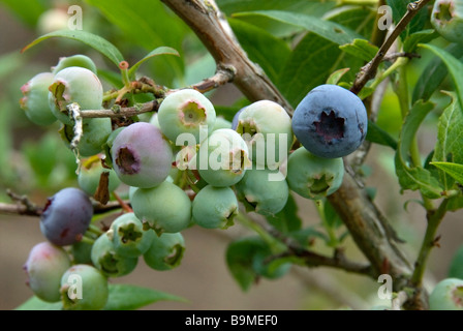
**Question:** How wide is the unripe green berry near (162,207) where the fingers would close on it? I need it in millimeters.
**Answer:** 12

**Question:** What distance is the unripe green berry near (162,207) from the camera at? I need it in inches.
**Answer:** 7.3

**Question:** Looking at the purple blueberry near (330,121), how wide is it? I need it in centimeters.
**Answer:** 1.5

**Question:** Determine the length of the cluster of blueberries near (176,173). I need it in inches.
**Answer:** 2.7

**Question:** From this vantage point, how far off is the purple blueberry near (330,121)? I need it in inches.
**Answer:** 7.1

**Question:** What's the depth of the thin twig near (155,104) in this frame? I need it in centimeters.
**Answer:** 18.5

